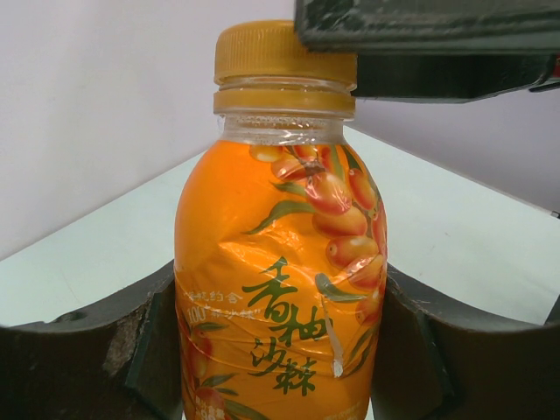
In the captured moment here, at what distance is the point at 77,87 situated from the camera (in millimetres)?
559

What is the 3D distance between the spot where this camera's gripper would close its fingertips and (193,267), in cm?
6.1

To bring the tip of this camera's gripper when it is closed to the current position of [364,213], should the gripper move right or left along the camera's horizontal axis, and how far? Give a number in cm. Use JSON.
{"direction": "right", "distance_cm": 2.4}

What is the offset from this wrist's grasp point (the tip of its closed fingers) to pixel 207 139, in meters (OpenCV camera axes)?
(-0.174, -0.189, 0.651)

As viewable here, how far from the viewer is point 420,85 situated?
146mm

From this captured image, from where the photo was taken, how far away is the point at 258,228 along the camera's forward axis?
0.09 m

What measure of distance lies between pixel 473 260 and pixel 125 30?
2.260 feet

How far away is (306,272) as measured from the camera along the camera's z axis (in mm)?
89

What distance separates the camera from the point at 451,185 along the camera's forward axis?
674 mm

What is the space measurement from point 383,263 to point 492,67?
0.10 m

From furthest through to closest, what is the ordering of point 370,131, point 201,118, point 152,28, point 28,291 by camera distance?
point 370,131, point 201,118, point 152,28, point 28,291

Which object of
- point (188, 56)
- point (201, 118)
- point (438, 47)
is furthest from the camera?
point (201, 118)

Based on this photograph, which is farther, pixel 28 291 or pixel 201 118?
pixel 201 118

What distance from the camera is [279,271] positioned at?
3.47 inches

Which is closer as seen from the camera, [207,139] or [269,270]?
[269,270]

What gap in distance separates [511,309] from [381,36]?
0.54 m

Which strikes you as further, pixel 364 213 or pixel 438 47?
pixel 364 213

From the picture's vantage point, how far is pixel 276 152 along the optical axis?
0.304 ft

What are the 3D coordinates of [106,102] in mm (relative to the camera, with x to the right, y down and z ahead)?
(-314, -195, 602)

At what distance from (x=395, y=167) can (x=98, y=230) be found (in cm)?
60.4

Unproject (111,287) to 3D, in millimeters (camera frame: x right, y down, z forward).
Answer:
(-276, 121, 547)

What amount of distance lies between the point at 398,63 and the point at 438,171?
0.63 metres

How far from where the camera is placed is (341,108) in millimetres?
97

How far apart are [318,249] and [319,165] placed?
23 mm

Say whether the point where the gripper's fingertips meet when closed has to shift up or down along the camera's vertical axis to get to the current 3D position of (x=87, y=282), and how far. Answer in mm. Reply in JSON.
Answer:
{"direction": "down", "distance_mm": 97}

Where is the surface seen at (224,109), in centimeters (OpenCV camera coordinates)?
(-1.7, -3.0, 9.9)

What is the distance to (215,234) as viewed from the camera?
8.9cm
